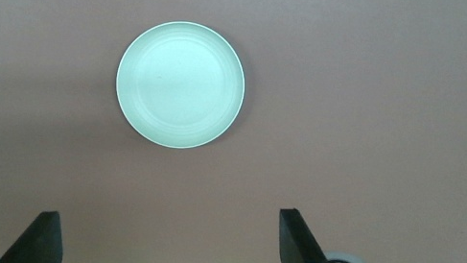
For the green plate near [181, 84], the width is 22.6 cm.
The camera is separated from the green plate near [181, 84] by 66.6 cm.
